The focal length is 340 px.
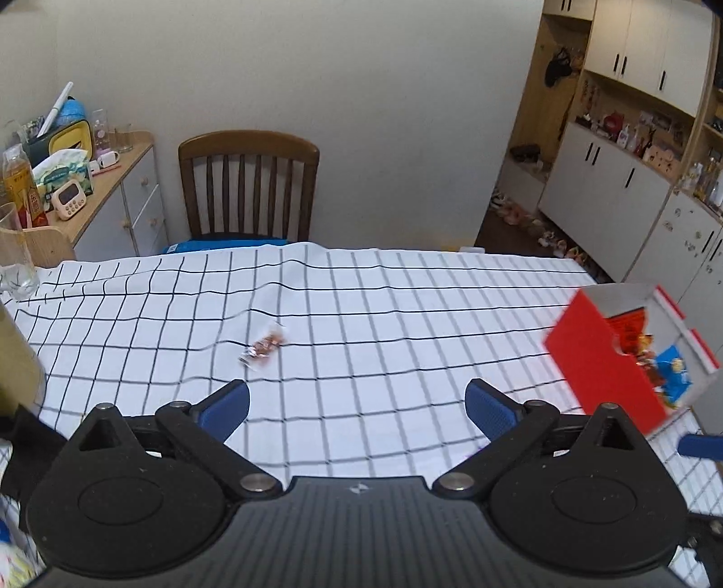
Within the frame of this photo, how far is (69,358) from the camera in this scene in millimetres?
291

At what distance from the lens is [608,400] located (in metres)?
0.306

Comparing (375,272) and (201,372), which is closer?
(201,372)

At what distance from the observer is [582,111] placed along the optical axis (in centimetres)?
180.4

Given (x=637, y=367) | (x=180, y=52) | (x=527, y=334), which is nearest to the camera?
(x=637, y=367)

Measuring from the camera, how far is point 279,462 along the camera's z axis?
26.9cm

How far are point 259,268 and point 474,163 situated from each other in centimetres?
104.5

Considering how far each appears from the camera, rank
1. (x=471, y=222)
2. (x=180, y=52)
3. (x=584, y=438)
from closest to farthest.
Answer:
(x=584, y=438), (x=180, y=52), (x=471, y=222)

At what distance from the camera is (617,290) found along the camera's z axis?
39.8 cm

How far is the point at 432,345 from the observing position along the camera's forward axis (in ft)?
1.311

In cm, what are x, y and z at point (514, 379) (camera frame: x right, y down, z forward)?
(19.2, 9.5, 37.6)

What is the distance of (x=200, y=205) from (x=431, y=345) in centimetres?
93.0

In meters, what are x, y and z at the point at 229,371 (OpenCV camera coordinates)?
(-0.133, 0.072, 0.328)

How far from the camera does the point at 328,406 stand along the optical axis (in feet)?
1.053

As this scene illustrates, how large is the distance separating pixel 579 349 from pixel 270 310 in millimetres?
391

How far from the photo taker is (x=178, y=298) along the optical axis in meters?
0.391

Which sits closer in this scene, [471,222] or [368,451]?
[368,451]

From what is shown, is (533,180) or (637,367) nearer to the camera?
(637,367)

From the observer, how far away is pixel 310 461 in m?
0.276

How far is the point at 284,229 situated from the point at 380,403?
2.765 ft

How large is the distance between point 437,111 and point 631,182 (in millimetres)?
1517

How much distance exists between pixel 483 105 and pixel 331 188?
2.074ft

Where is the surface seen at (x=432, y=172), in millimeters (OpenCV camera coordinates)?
(275, -474, 1159)
